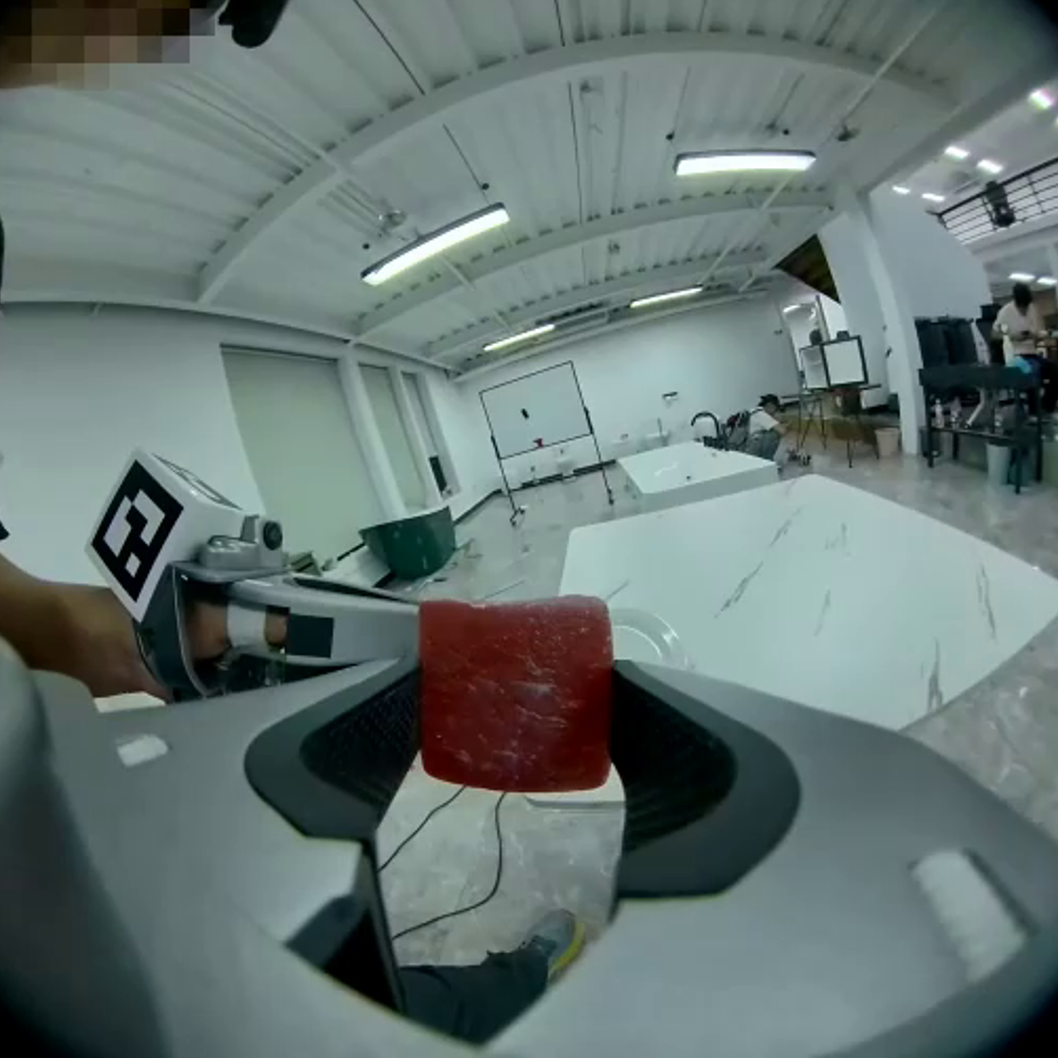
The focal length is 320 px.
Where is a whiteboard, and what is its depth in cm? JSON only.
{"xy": [534, 412], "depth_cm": 384.2}
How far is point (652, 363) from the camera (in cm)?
463.7
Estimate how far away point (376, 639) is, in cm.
14.2
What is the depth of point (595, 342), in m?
4.66
